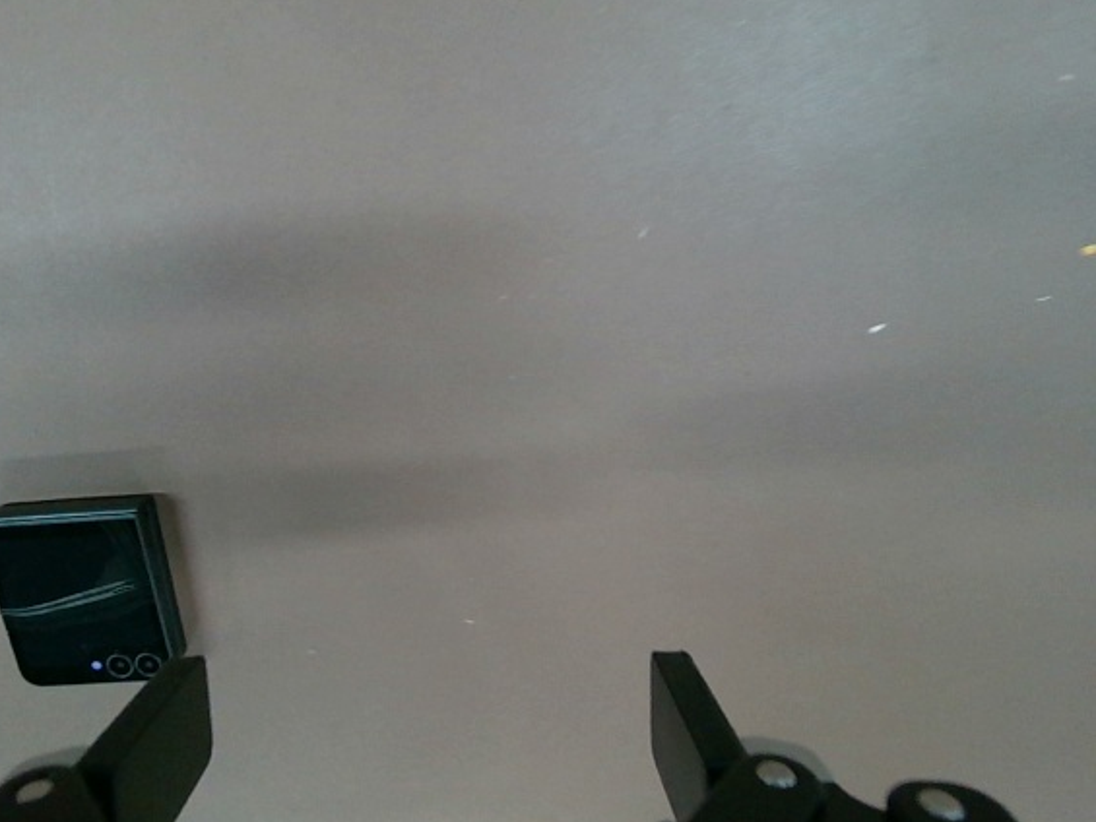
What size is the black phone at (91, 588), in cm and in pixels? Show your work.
Real size ≈ 7.4 cm
Edge pixels: (1, 606), (169, 574)
Apparent size = √((169 - 1)² + (606 - 574)²) = 171 px
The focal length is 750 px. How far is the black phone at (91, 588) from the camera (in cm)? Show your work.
Distance from the camera = focal length · real size / apparent size = 750 · 7.4 / 171 = 32.5 cm
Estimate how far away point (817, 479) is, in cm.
30.6
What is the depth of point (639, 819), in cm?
35.8
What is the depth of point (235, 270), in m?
0.29
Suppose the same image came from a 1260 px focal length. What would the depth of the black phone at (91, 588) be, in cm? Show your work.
Distance from the camera = focal length · real size / apparent size = 1260 · 7.4 / 171 = 54.5 cm
